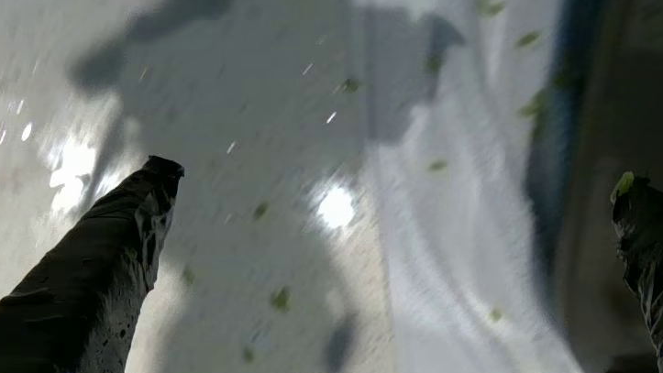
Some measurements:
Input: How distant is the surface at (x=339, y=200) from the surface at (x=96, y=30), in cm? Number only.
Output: 13.7
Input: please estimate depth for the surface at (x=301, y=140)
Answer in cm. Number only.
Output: 29.5
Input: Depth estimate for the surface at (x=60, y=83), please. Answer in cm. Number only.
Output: 25.2
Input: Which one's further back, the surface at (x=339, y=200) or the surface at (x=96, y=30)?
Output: surface at (x=339, y=200)
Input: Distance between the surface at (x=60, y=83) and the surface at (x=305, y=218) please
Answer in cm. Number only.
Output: 12.8
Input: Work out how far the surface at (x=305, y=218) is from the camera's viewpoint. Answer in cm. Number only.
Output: 30.4
